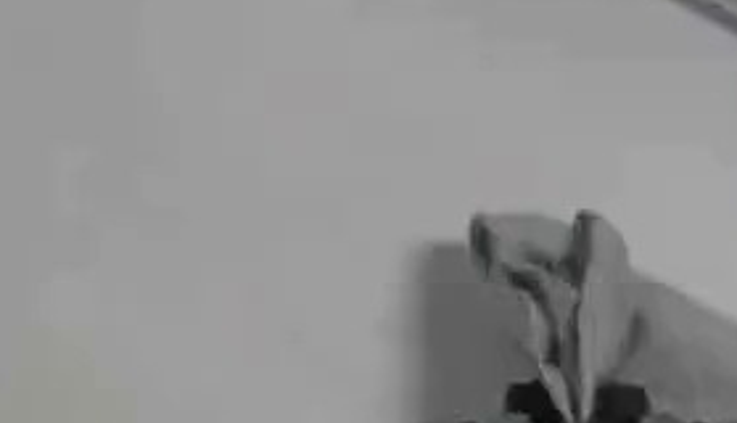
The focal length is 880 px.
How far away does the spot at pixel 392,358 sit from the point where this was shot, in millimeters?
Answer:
About 224 millimeters.
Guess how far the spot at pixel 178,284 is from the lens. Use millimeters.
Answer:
About 218 millimeters.
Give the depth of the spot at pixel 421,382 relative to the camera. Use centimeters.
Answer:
About 22 centimeters.
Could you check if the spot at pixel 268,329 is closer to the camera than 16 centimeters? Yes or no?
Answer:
No.
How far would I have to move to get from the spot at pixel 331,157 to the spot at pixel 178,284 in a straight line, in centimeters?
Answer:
About 8 centimeters.
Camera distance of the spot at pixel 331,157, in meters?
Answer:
About 0.28 meters.
